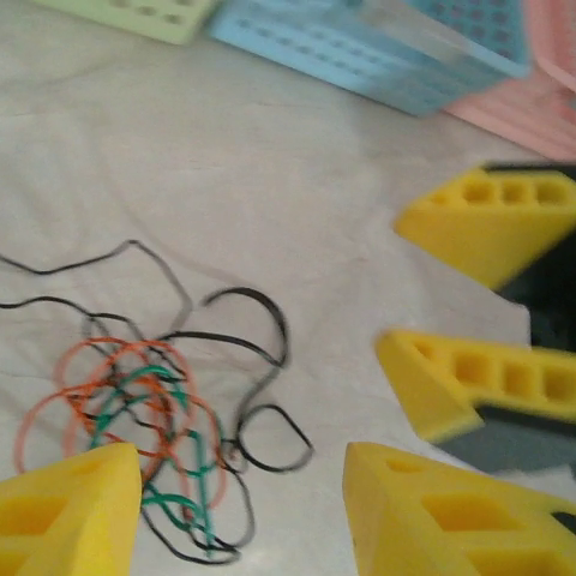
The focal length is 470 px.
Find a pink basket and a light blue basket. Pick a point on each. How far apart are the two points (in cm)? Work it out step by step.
Pink basket: at (565, 113), depth ~ 37.0 cm
Light blue basket: at (411, 54), depth ~ 29.2 cm
Offset across the image ~ 15.3 cm
Depth offset = 37.0 - 29.2 = 7.8 cm
Distance = sqrt(offset across the image**2 + depth offset**2) = sqrt(15.3**2 + 7.8**2) = 17.2 cm
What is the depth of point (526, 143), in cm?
43.0
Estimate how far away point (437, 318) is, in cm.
34.6
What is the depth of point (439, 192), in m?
0.18
